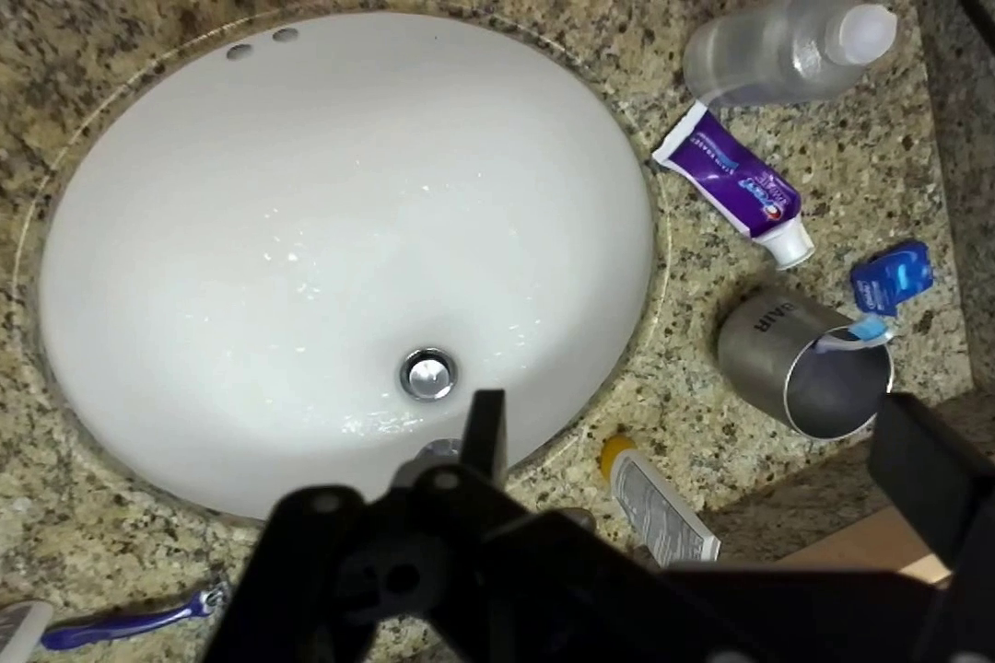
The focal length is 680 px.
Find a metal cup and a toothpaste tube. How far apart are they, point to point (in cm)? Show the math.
Metal cup: pixel (819, 389), depth ≈ 45.8 cm
Toothpaste tube: pixel (700, 153), depth ≈ 46.7 cm
Difference across the image ≈ 18.1 cm
Depth difference = 46.7 − 45.8 = 0.9 cm
Straight-line distance = √(difference across the image² + depth difference²) = √(18.1² + 0.9²) = 18.1 cm
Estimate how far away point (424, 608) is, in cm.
11.6
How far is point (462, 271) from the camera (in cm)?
50.0
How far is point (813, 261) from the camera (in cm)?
52.9
